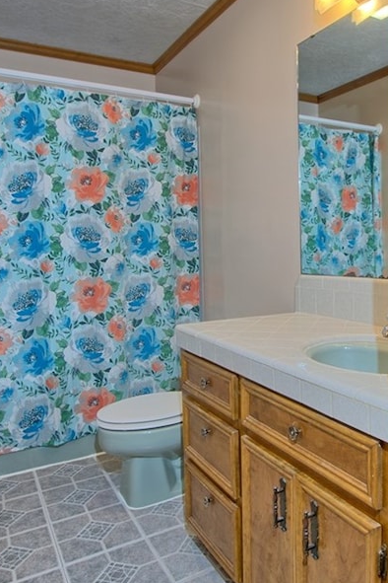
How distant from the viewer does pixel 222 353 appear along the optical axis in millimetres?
1536

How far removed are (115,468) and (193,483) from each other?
36.3 inches

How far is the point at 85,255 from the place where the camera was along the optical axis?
8.83 feet

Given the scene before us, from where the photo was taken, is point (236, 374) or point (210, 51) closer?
point (236, 374)

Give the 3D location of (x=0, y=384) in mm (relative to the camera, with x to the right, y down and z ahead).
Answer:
(-959, 464, 2542)

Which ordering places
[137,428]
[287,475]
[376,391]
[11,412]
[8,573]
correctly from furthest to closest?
[11,412] > [137,428] > [8,573] > [287,475] > [376,391]

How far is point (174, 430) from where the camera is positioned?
7.18 ft

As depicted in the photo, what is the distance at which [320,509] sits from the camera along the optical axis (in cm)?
112

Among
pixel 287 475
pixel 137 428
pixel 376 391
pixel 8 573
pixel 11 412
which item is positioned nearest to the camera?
pixel 376 391

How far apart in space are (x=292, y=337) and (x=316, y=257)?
0.53m

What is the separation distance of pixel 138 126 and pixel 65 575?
2150mm

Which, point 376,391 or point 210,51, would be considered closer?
point 376,391

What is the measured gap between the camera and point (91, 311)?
2716 millimetres

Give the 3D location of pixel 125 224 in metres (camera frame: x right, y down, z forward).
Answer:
(-0.37, -0.36, 2.78)

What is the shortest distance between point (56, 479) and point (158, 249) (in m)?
1.32

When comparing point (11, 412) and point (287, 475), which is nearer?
point (287, 475)

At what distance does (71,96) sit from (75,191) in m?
0.47

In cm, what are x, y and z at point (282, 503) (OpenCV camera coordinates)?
(23, 55, 126)

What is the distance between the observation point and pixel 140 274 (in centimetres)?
282

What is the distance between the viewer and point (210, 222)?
2.83m

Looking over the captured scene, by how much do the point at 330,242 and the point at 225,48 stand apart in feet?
3.98

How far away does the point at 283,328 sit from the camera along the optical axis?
1733 millimetres

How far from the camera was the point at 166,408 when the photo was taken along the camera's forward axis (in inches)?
90.2
